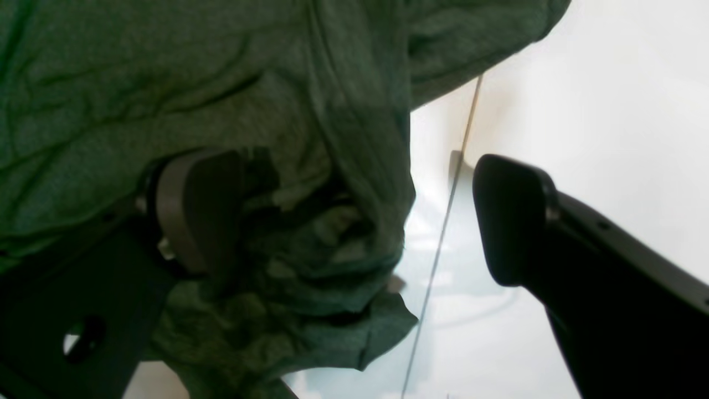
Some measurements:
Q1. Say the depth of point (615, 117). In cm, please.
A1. Estimated at 13.4 centimeters.

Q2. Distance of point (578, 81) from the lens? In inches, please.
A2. 5.1 inches.

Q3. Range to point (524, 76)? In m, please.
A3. I'd estimate 0.132 meters.

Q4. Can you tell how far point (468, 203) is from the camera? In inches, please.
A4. Roughly 6.0 inches.

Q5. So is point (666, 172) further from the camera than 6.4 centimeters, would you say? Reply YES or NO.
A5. YES

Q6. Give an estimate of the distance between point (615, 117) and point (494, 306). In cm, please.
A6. About 11.1 centimeters, straight-line.

